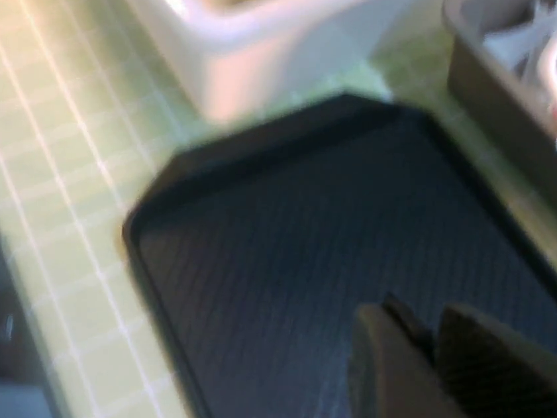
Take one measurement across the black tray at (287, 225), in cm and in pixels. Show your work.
Actual size ≈ 30.8 cm
Edge pixels: (143, 290), (518, 226)
Apparent size = sqrt((518 - 143)^2 + (290 - 226)^2) = 380 px
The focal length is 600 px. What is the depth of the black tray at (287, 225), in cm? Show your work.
Distance from the camera = focal length * actual size / apparent size = 600 * 30.8 / 380 = 48.6 cm
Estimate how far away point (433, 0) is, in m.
0.556
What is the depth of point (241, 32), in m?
0.425
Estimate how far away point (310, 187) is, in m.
0.523
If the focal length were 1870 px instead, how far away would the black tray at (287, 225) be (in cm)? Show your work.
Distance from the camera = focal length * actual size / apparent size = 1870 * 30.8 / 380 = 151.6 cm
